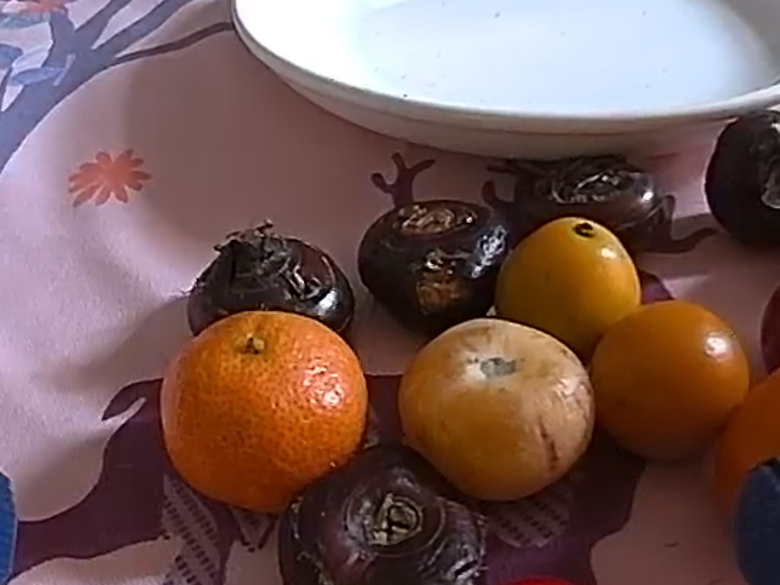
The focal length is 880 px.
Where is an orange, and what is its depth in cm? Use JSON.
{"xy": [268, 400], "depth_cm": 17.7}
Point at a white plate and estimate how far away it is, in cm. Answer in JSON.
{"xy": [467, 19], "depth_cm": 37.5}
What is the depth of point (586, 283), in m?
0.206
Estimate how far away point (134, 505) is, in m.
0.198
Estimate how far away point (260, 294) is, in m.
0.221
